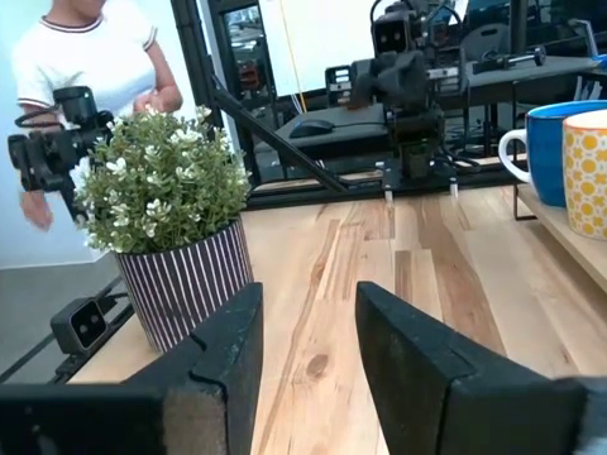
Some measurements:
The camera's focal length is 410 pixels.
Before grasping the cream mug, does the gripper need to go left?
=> No
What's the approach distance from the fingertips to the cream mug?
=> Roughly 24.5 centimeters
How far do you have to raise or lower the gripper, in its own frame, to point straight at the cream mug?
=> Up by 1.2 centimeters
